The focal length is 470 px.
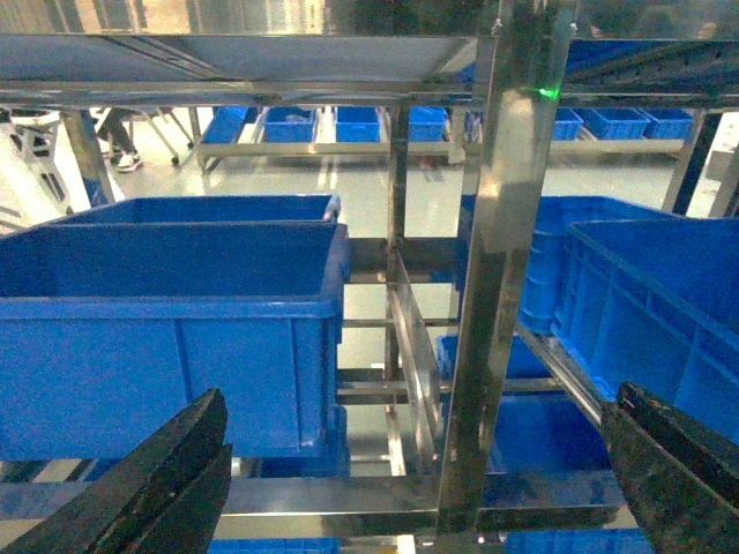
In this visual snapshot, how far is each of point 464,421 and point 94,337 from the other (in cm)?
32.2

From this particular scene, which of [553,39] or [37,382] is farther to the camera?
[37,382]

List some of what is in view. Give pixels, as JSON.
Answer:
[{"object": "square post", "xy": [497, 290]}]

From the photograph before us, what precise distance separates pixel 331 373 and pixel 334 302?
9.5 centimetres

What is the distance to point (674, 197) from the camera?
1049mm

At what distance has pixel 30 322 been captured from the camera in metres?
0.396

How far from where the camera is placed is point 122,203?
0.967 meters

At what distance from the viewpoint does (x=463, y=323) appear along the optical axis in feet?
1.030

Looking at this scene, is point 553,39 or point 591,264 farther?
point 591,264

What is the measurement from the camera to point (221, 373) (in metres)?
0.420

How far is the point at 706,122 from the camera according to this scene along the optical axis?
3.133 ft

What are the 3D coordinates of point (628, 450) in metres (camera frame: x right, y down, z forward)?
(0.049, 0.032, 0.093)

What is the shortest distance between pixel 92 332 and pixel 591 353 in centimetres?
53.7

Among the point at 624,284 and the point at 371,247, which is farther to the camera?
the point at 371,247

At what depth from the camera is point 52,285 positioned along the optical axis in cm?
71.2

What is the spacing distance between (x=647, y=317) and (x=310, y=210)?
698 millimetres

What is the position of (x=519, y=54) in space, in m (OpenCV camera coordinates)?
(0.068, -0.115, 0.229)

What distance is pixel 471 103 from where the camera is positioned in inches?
11.09
